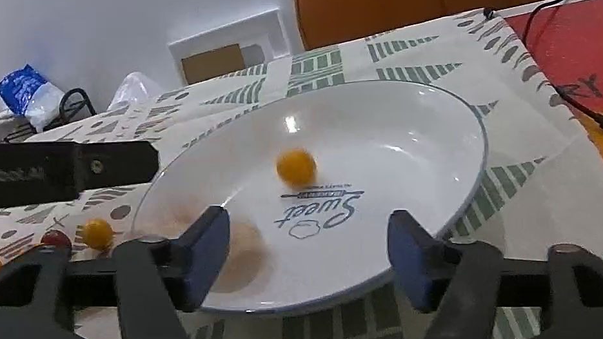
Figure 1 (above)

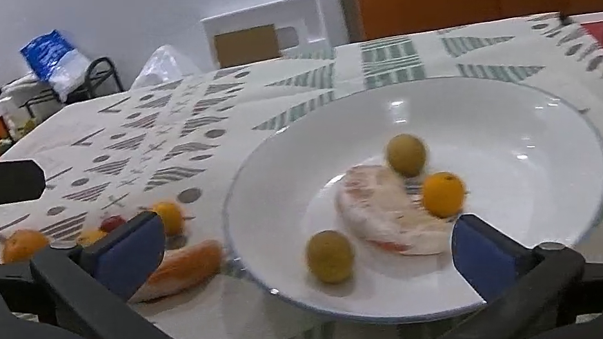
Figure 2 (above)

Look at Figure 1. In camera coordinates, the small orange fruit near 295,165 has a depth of 30.2 centimetres.
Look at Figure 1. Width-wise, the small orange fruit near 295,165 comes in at 2.5 centimetres.
